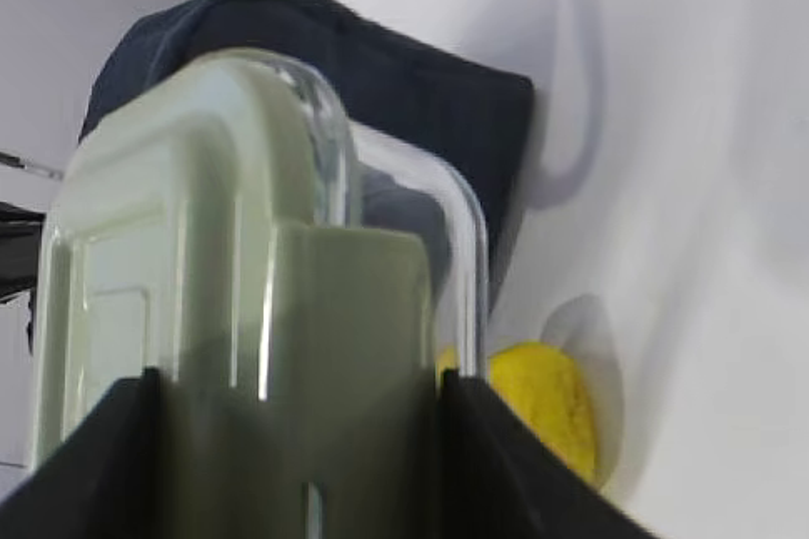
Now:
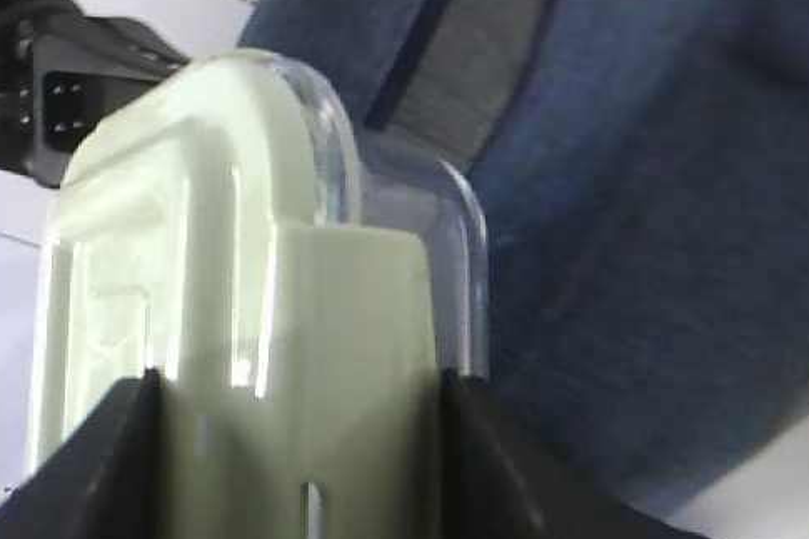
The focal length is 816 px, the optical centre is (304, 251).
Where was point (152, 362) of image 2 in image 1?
moved
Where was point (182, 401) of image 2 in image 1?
moved
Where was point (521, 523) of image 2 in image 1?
on the gripper
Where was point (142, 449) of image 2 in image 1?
on the gripper
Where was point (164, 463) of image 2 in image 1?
on the gripper
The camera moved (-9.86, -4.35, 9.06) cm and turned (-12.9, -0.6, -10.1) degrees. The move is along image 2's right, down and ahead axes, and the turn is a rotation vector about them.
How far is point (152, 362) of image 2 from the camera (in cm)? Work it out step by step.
In image 1: it moved, so can't triangulate
Depth ≈ 12.0 cm
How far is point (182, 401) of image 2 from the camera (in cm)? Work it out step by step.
In image 1: it moved, so can't triangulate
Depth ≈ 11.0 cm
